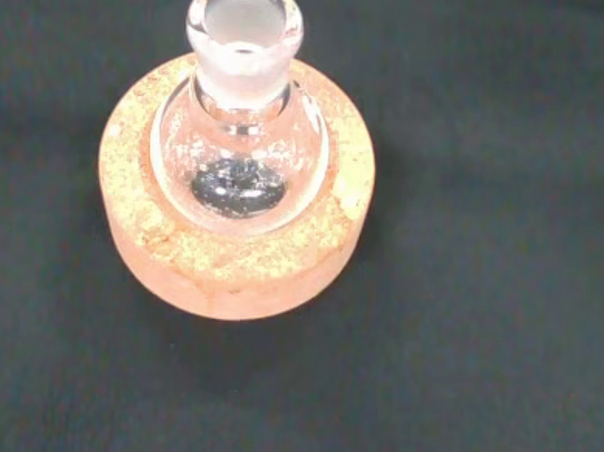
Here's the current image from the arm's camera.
(1) Next: pixel 124,5 or pixel 180,407, which is closer to the camera?
Solution: Pixel 180,407 is closer.
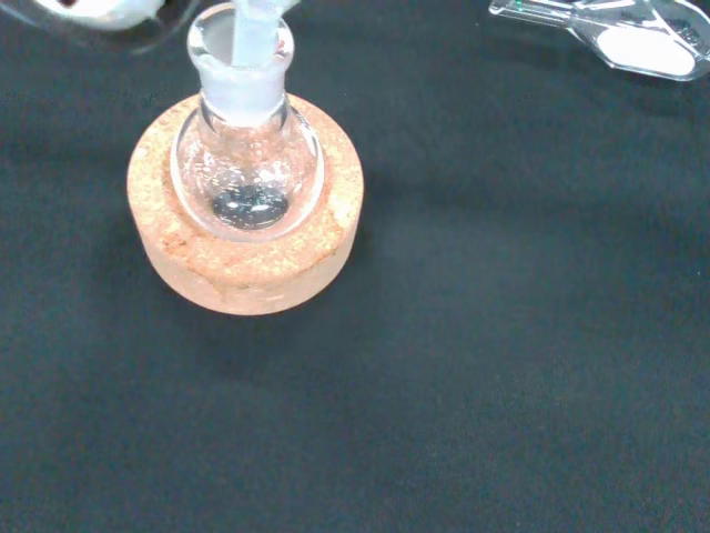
(2) Next: the funnel stem at 253,28 or pixel 240,254, which is closer to the camera?
Solution: The funnel stem at 253,28 is closer.
